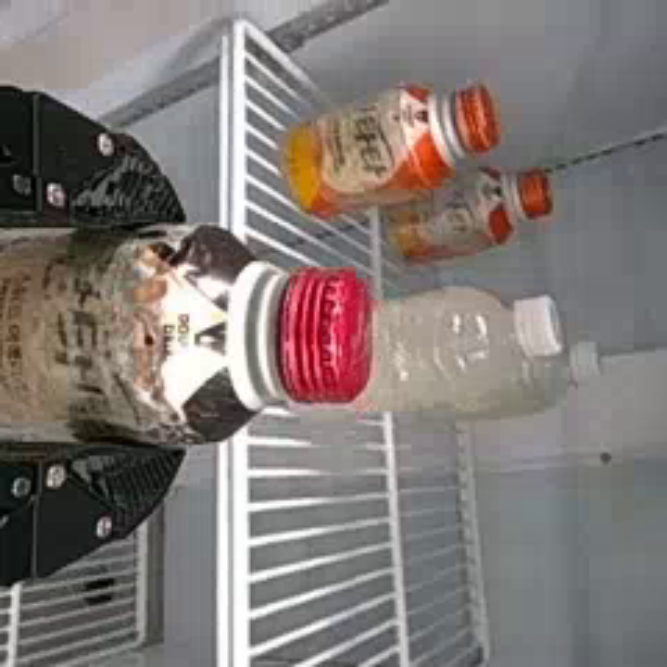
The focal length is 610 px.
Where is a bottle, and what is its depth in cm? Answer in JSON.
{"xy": [376, 151], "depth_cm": 35.0}
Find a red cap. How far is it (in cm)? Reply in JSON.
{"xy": [323, 334], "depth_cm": 16.2}
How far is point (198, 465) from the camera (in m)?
0.77
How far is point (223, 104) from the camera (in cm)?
35.8
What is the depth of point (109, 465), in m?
0.15
